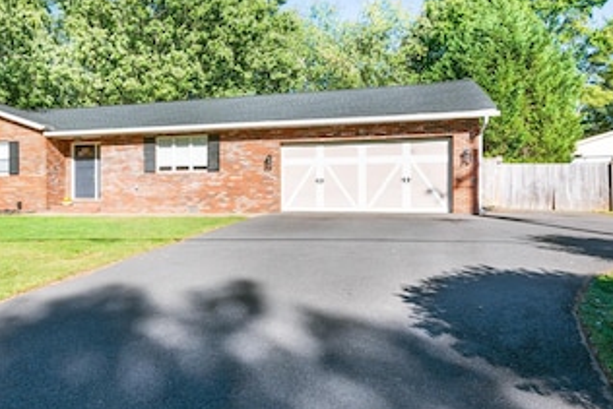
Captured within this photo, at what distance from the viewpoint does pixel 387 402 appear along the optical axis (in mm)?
3657

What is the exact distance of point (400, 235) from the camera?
37.8 feet

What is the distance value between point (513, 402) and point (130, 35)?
99.6 ft

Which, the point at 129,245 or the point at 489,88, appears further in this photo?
the point at 489,88

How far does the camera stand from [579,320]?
5.81 meters

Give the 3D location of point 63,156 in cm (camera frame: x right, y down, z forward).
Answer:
(-866, -173, 1847)

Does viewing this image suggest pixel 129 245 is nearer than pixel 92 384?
No

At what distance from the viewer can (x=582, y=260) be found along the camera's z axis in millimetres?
9212

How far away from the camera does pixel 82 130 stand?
17.7m

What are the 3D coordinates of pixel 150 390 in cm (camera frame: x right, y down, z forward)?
(-103, 122, 355)

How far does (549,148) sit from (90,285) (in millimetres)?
20072

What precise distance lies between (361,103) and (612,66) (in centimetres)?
3054

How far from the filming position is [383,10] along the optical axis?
1494 inches

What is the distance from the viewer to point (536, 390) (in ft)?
13.3

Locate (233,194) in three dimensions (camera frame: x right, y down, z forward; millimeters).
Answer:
(-2397, -315, 17576)

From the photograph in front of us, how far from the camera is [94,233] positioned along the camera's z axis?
11.5m

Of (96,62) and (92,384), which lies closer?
(92,384)

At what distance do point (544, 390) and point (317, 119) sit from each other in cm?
1332

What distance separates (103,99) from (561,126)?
21.3m

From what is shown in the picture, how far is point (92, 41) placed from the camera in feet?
94.4

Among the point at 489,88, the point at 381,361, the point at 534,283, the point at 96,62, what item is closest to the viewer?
the point at 381,361

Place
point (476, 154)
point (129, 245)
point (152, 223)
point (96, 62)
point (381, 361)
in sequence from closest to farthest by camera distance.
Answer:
point (381, 361) < point (129, 245) < point (152, 223) < point (476, 154) < point (96, 62)

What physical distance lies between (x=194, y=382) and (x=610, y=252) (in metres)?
8.30
